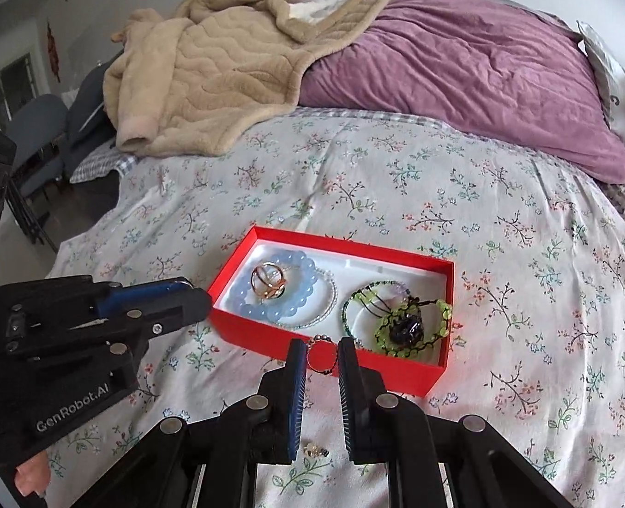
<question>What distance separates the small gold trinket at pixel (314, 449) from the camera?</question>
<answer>Its depth is about 6.4 inches.</answer>
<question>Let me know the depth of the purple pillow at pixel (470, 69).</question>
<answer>About 17.1 inches from the camera.</answer>
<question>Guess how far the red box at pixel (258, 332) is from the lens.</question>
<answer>It's 7.8 inches away.</answer>
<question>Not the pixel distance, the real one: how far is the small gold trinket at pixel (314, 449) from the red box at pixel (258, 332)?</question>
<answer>My estimate is 3.7 inches.</answer>
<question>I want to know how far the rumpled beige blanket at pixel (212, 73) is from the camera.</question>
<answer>It's 24.5 inches away.</answer>
